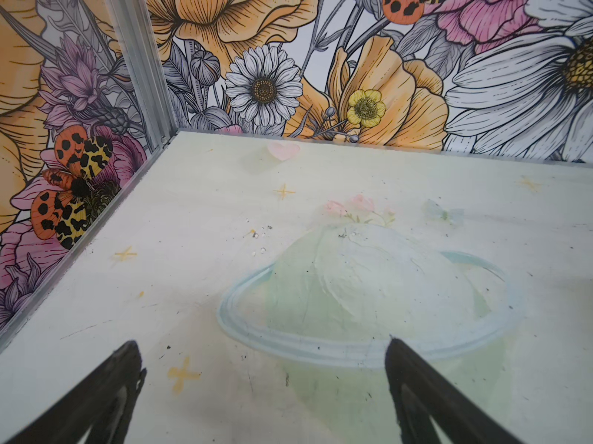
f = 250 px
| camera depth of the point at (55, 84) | 24.7 cm |
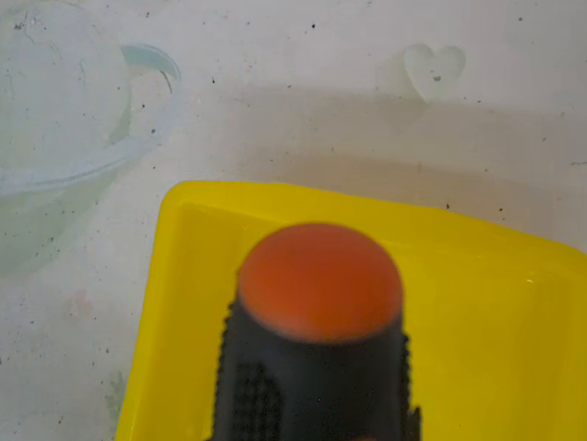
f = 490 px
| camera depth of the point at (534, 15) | 25.1 cm |
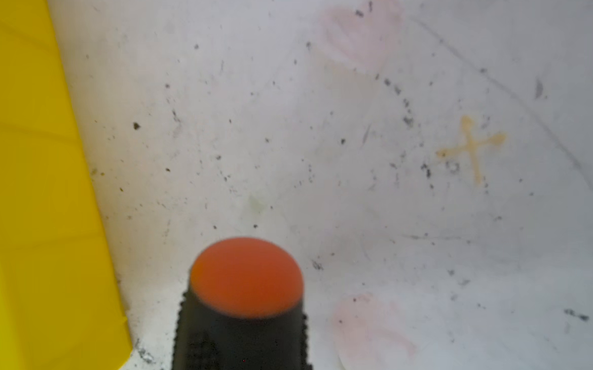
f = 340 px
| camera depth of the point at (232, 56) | 15.7 cm |
